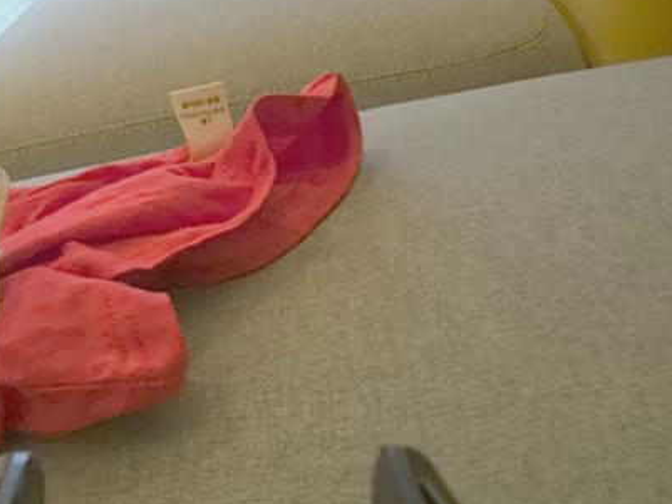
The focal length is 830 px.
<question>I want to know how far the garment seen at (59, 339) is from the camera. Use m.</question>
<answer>0.210</answer>
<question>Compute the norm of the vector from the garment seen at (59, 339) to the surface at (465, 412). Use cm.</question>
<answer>10.6</answer>
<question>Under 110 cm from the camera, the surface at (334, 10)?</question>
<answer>yes</answer>
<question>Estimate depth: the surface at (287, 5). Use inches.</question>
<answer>28.3</answer>
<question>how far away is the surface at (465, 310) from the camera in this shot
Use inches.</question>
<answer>9.8</answer>
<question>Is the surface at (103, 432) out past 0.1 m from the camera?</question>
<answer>yes</answer>
